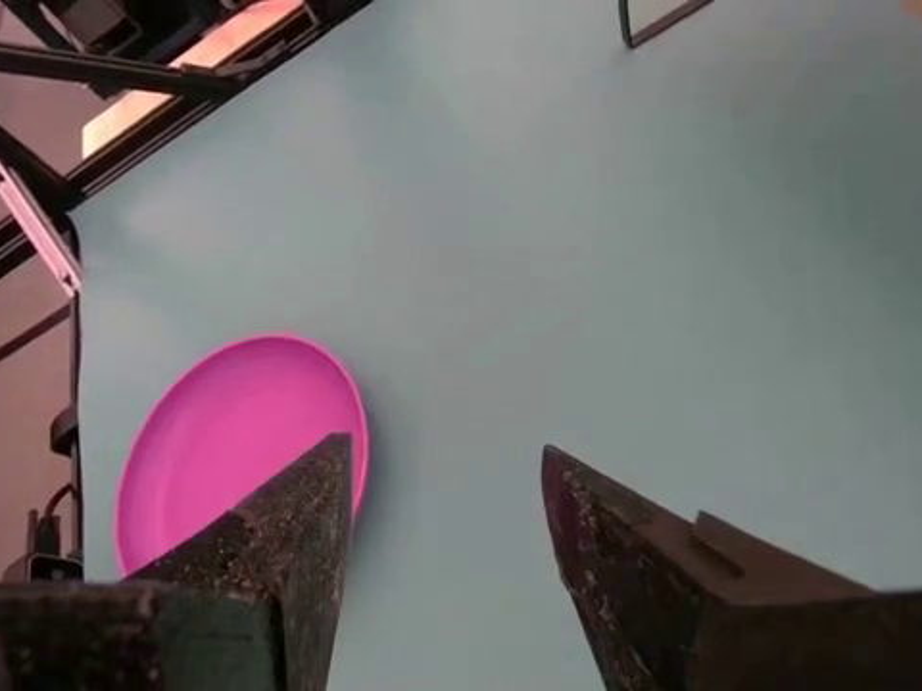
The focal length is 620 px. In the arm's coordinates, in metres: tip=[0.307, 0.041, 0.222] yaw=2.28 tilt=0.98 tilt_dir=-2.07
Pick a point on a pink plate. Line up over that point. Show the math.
Pink plate: pixel (267, 394)
Where the gripper would land: (635, 614)
Offset right in the picture ≈ -0.218 m
Offset up in the picture ≈ 0.156 m
Picture right, in the arm's axes = (cos(yaw), sin(yaw)) = (cos(2.28), sin(2.28)) = (-0.651, 0.759)
Picture up, in the arm's axes = (-sin(yaw), cos(yaw)) = (-0.759, -0.651)
Move = offset right * picture right + offset up * picture up = -0.218 * (-0.651, 0.759) + 0.156 * (-0.759, -0.651) = (0.024, -0.267) m
New position = tip + move = (0.307, 0.041) + (0.024, -0.267) = (0.331, -0.226) m
Distance to move = sqrt(0.024^2 + (-0.267)^2) = 0.268 m
Lined up before moving (within 0.02 m)? 0.268 >= 0.02, so no
